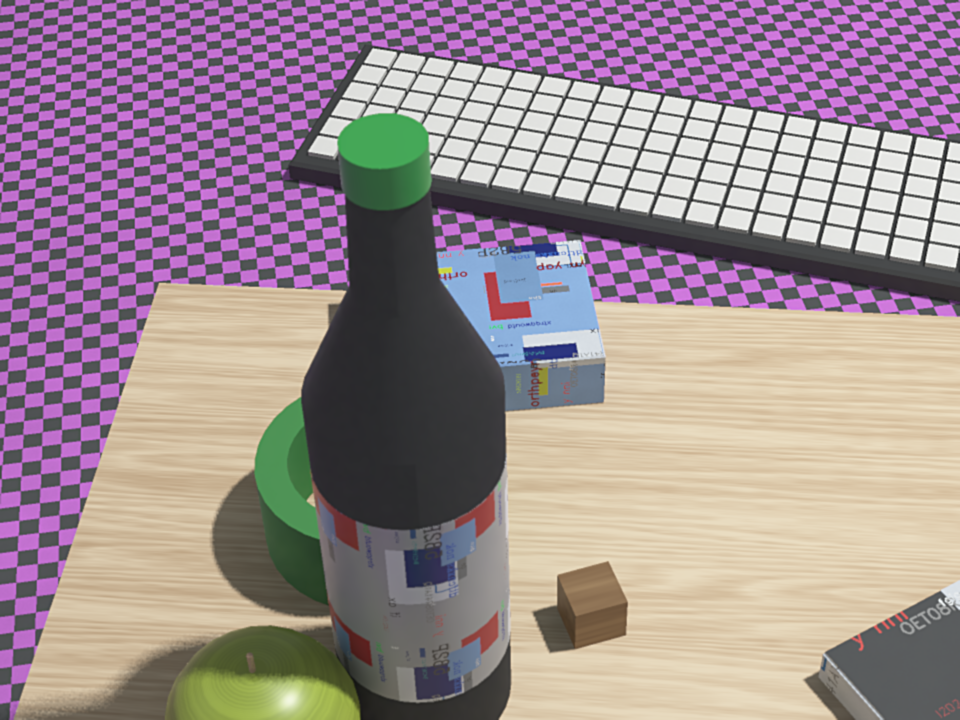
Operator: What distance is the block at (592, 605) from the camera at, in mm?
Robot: About 773 mm
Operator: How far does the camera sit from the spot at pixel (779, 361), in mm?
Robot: About 916 mm
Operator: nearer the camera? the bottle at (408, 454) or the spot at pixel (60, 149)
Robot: The bottle at (408, 454)
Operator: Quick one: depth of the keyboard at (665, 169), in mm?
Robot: About 1013 mm
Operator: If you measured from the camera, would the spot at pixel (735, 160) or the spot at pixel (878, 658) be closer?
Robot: The spot at pixel (878, 658)
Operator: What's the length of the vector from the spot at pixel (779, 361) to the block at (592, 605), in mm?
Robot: About 209 mm
